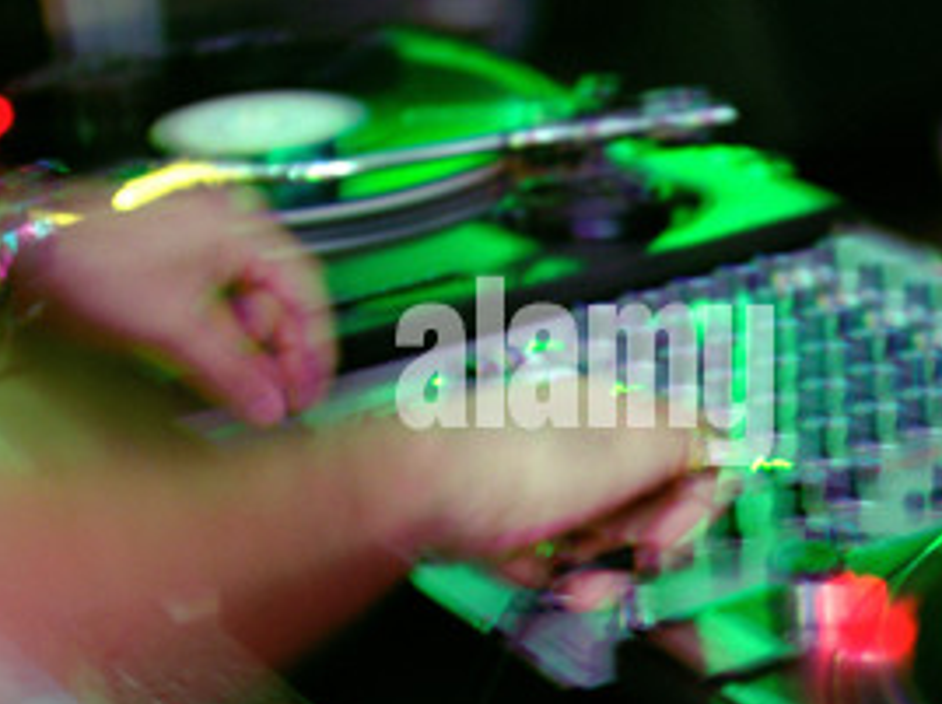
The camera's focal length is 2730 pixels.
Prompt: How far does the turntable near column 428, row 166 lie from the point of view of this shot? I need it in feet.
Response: 4.3 ft

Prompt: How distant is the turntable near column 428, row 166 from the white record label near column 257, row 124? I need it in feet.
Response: 0.3 ft

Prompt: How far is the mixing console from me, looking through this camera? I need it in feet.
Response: 3.6 ft

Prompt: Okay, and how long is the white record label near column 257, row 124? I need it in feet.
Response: 0.4 ft

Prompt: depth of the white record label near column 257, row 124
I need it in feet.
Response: 4.5 ft

